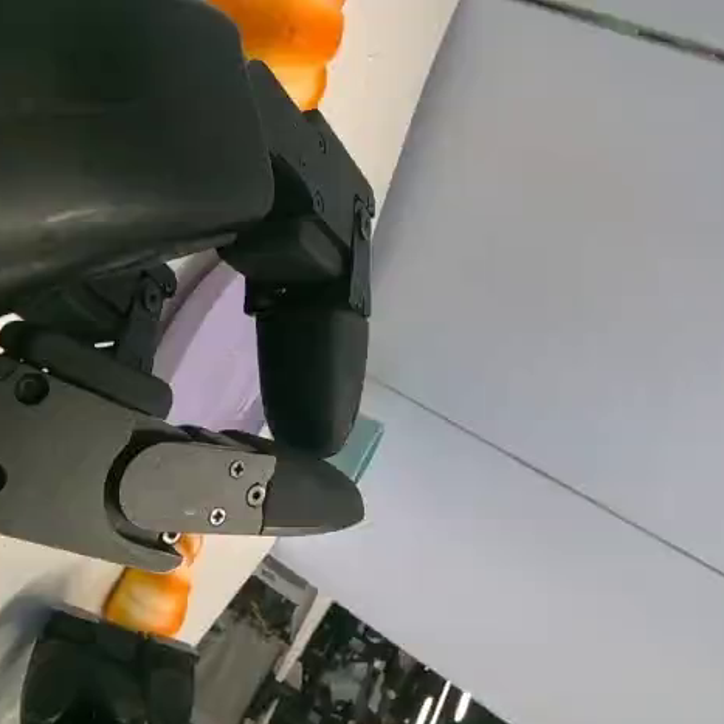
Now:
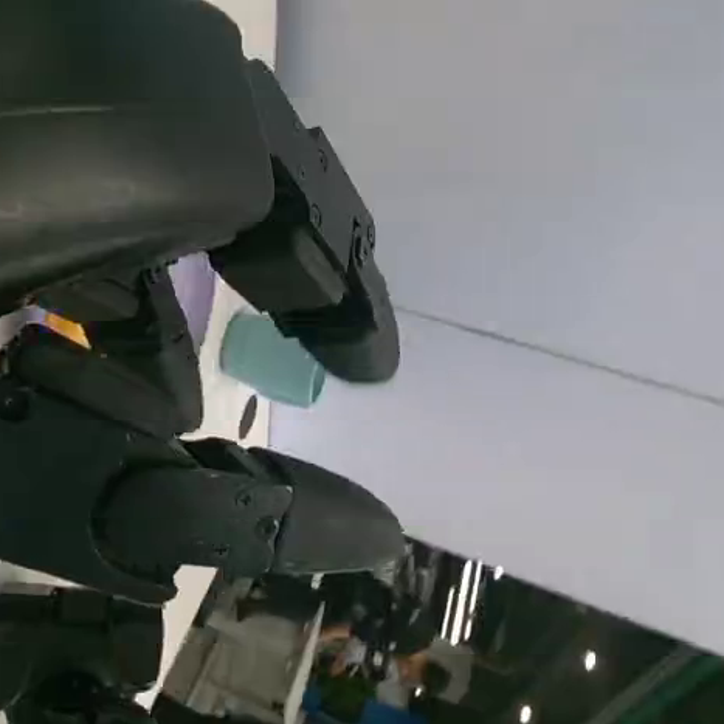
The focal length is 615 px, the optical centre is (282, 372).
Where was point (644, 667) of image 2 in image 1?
out of view
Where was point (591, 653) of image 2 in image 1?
out of view
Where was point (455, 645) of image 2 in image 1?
out of view
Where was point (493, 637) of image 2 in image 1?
out of view
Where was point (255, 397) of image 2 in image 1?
hidden
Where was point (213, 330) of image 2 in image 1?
hidden
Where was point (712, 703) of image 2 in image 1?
out of view
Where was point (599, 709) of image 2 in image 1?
out of view
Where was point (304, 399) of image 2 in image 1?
hidden
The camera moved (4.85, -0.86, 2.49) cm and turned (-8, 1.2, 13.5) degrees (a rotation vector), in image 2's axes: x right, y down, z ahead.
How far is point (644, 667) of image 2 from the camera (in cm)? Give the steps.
Same point in image 1: out of view, so can't triangulate
Depth by eye ≈ 277.4 cm
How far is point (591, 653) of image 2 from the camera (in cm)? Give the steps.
Same point in image 1: out of view, so can't triangulate
Depth by eye ≈ 285.6 cm
